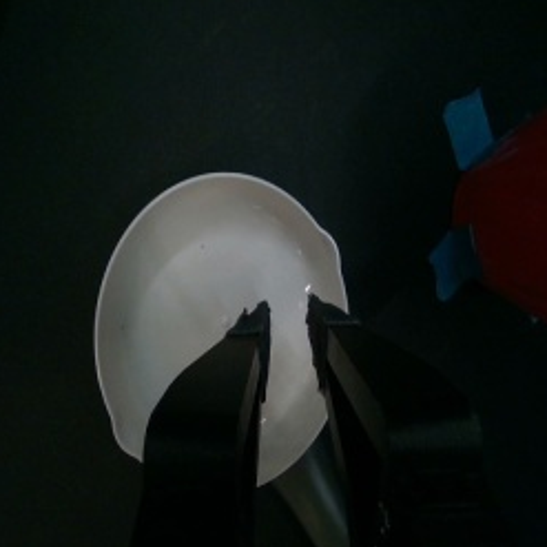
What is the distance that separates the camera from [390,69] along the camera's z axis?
7.52 inches

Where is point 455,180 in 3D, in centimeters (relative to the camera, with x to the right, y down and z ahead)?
(10.4, -4.0, 19.9)

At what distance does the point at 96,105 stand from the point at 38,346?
0.327 feet

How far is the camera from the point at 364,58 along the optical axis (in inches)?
7.45

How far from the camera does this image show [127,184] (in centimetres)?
18.1

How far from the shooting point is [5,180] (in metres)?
0.177

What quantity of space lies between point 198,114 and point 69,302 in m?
0.101

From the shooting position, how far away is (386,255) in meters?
0.196

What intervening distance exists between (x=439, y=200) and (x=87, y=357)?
20.5cm

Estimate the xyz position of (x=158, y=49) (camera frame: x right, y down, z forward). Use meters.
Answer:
(-0.060, -0.087, 0.179)

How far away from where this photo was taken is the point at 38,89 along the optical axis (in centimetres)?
17.6

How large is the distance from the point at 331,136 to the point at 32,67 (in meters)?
0.157

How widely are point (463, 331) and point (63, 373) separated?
0.740 ft

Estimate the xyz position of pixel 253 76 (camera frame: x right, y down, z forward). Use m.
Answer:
(-0.011, -0.078, 0.184)

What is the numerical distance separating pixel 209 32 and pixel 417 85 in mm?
115

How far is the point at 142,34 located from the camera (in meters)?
0.178

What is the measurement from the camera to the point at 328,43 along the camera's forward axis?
18.7cm

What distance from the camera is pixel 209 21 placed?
0.592 ft
